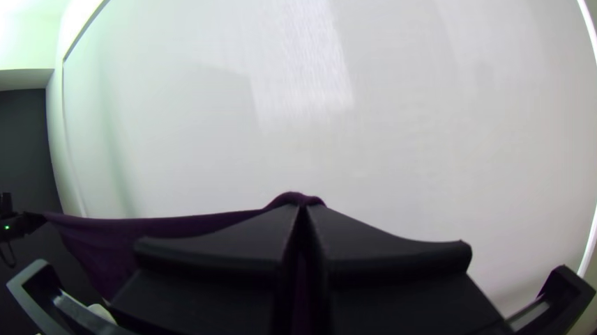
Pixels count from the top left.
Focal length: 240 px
Along the camera's viewing axis, the surface at (402, 33) is 31.7 cm out.
From where the picture was taken, the surface at (410, 187) is about 37.5 cm away.
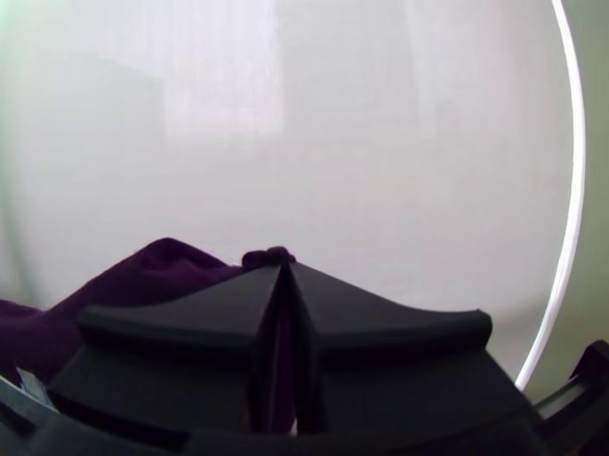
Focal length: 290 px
Along the camera's viewing axis, the surface at (367, 211) is 45.6 cm out.
From where the picture was taken, the surface at (215, 49) is about 37.6 cm away.
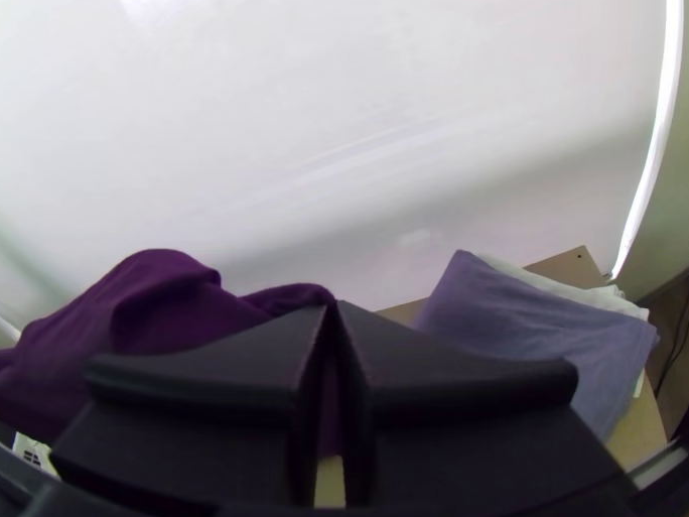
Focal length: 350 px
Along the camera's viewing axis, the surface at (71, 140) is 35.9 cm out.
From where the picture was taken, the surface at (474, 72) is about 36.8 cm away.
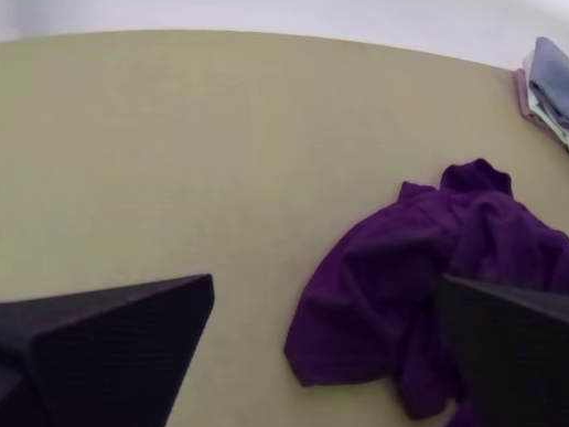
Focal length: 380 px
Along the camera's viewing axis, the surface at (290, 139) is 38.0 cm out.
From where the picture was taken, the surface at (126, 126) is about 33.7 cm away.
